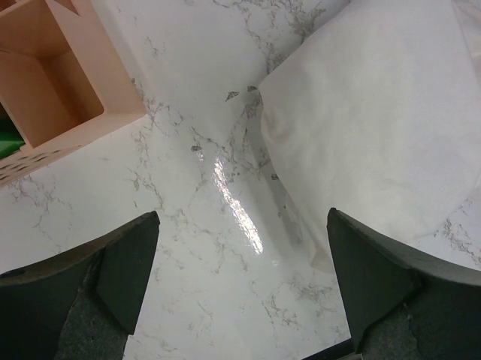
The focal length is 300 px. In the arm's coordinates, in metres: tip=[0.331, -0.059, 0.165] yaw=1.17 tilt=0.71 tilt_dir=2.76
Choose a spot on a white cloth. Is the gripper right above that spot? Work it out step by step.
White cloth: at (371, 115)
Going straight down, the gripper lands at: (246, 173)
Offset right in the image ≈ 0.101 m
Offset up in the image ≈ 0.054 m
Image right, in the arm's axes = (cos(yaw), sin(yaw)) = (cos(1.17), sin(1.17)) = (0.390, 0.921)
Image up, in the arm's axes = (-sin(yaw), cos(yaw)) = (-0.921, 0.390)
Move = offset right · image right + offset up · image up = 0.101 · (0.390, 0.921) + 0.054 · (-0.921, 0.390) = (-0.010, 0.114) m
New position = tip + move = (0.331, -0.059) + (-0.010, 0.114) = (0.321, 0.055) m
Distance to move = √((-0.010)² + 0.114²) = 0.114 m
Lined up (within 0.02 m)? 0.114 ≥ 0.02, so no
